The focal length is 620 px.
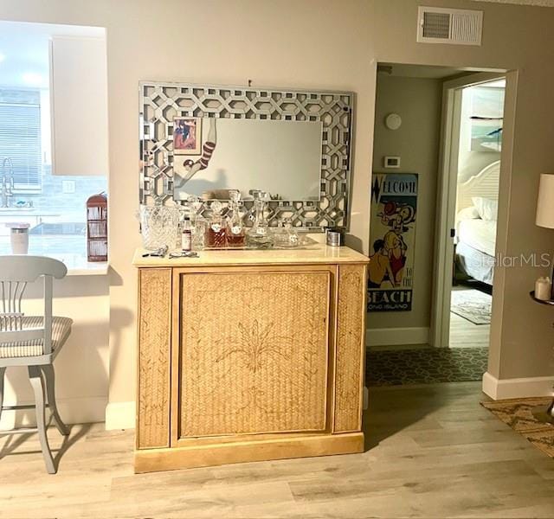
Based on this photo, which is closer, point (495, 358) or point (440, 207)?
point (495, 358)

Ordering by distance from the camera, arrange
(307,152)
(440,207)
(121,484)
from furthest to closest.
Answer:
(440,207) > (307,152) > (121,484)

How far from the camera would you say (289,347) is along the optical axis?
3.08m

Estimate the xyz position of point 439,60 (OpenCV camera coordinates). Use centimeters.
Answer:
(94, -114, 357)

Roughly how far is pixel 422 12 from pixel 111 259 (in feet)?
7.29

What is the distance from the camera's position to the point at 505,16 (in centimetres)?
364

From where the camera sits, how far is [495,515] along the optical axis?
264 cm

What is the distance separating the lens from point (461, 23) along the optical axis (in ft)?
11.7

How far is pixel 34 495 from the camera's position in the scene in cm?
274

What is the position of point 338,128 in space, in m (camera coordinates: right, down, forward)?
(0.35, -0.74, 3.48)

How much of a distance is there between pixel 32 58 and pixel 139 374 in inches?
83.5

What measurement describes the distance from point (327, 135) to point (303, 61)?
16.5 inches

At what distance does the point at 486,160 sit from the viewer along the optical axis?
802 cm

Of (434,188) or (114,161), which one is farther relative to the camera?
(434,188)

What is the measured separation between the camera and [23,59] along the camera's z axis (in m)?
3.79

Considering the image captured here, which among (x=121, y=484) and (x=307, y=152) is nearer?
(x=121, y=484)

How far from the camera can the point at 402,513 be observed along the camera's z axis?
2.65 m

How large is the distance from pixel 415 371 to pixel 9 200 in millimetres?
3023

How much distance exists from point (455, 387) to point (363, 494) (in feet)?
5.21

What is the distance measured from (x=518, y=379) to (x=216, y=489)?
2175 millimetres

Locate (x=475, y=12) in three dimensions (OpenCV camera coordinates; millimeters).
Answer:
(1146, -1426, 3574)

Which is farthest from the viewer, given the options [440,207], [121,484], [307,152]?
[440,207]

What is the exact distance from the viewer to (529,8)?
12.0 ft
